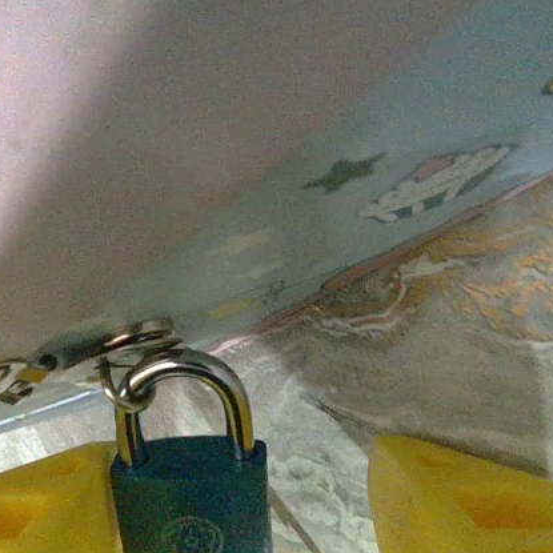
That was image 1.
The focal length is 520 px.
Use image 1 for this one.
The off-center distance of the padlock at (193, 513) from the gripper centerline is 9 mm left.
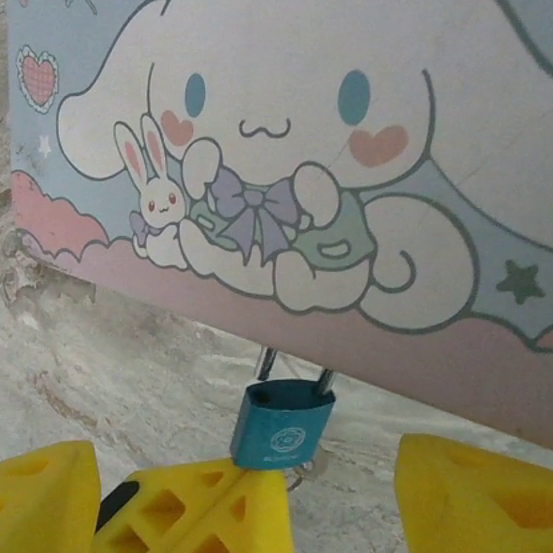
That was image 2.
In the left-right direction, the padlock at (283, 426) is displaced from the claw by 10 mm right.
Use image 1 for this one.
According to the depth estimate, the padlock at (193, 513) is 81 mm from the camera.
